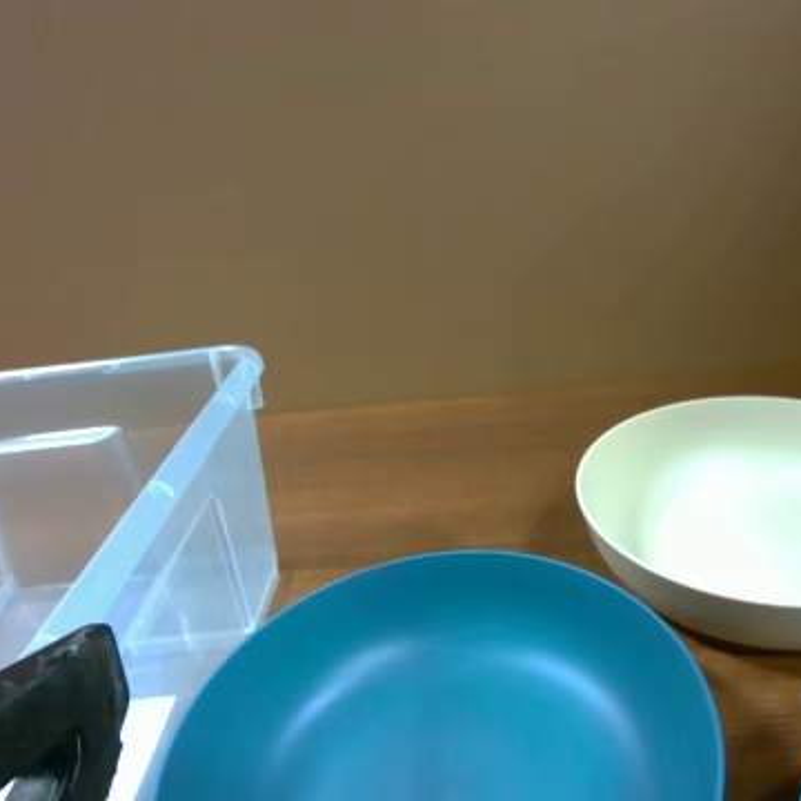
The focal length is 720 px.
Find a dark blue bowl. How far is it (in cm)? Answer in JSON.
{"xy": [448, 690], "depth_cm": 32.7}
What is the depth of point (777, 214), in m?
0.576
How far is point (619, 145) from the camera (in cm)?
55.3
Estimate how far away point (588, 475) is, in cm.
40.7
